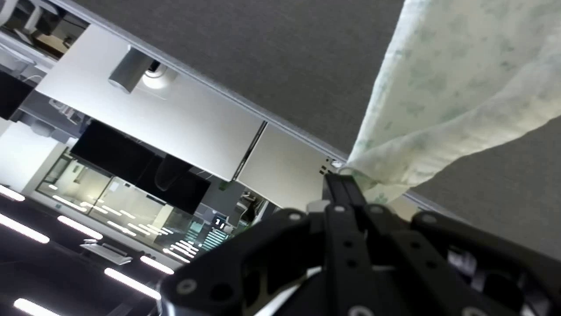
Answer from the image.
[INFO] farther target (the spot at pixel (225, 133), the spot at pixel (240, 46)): the spot at pixel (225, 133)
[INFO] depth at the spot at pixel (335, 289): 77 mm
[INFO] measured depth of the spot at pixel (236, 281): 89 mm
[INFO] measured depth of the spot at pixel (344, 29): 610 mm
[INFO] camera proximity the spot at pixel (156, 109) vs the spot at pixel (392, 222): the spot at pixel (392, 222)
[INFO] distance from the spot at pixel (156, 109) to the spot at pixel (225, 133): 198 mm
